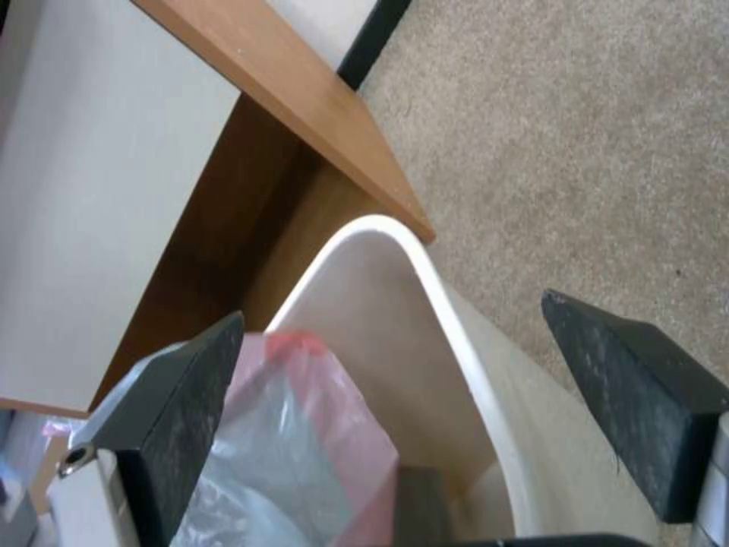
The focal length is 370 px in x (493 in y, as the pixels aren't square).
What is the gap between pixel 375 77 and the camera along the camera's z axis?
706mm

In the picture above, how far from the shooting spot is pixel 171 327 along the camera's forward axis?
625mm

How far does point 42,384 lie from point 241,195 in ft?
1.31

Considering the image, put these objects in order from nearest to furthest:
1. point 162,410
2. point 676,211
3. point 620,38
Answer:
point 162,410
point 676,211
point 620,38

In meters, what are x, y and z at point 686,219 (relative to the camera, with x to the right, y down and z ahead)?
(0.280, -0.036, 0.319)

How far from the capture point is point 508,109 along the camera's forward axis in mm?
478

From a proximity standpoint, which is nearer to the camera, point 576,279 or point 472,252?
point 576,279

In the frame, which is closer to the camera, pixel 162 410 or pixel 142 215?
pixel 162 410

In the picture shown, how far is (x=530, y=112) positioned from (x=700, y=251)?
215 mm

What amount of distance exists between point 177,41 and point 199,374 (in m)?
0.29

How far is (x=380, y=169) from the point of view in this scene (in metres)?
0.49

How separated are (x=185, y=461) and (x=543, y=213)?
412 mm

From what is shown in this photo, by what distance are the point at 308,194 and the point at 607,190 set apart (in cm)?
43.7

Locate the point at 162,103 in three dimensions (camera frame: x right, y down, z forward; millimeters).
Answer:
(-179, -113, 324)

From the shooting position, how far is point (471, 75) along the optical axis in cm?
53.7

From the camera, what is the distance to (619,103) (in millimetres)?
384

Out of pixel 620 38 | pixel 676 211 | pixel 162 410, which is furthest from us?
pixel 620 38

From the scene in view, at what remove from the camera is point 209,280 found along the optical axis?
760mm

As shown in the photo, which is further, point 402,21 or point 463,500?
point 402,21

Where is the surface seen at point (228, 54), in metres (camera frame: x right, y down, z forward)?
(-0.121, -0.146, 0.325)

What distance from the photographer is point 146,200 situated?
1.193 ft

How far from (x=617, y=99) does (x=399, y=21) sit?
0.44 m

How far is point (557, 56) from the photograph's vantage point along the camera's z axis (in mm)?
449
